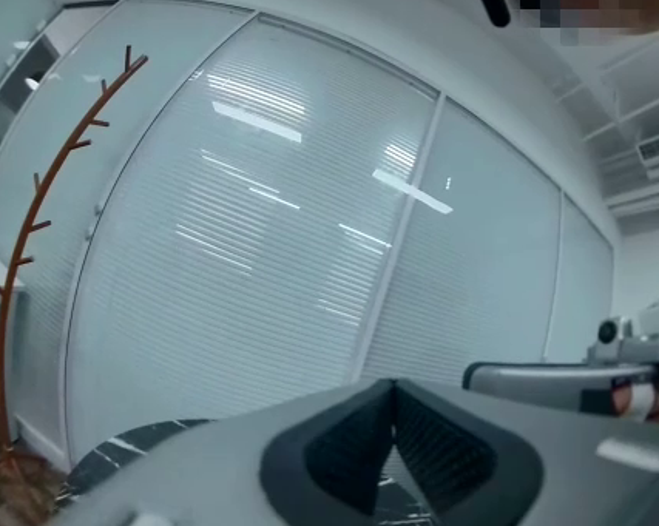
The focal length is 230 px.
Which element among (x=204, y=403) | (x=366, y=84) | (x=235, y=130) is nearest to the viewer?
(x=204, y=403)

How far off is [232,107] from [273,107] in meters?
0.170

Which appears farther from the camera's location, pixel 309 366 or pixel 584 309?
pixel 584 309

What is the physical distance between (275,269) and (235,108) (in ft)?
2.222

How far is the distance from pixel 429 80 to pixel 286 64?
0.745 metres

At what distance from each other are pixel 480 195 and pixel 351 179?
26.49 inches

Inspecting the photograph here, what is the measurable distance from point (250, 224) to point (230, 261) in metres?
0.145

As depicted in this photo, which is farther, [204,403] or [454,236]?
[454,236]

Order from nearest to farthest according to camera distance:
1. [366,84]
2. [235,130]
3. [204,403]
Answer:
[204,403], [235,130], [366,84]

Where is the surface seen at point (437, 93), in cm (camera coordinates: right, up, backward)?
(54.0, 93.5, -100.7)

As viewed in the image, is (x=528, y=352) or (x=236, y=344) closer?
(x=236, y=344)

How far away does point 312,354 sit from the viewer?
2.667 ft

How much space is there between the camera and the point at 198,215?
800mm

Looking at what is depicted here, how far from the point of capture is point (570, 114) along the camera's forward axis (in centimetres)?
124.4

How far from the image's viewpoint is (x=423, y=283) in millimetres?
898

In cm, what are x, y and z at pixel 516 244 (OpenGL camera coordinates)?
(99.0, 10.7, -99.4)

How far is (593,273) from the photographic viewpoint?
1115 millimetres

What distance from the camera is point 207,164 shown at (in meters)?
0.819

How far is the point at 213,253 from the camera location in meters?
0.798

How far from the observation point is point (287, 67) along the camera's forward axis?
90.9cm

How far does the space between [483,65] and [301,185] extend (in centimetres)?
158.7

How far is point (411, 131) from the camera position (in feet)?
3.159

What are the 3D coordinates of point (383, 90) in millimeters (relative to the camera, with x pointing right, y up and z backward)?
(228, 852, -970)
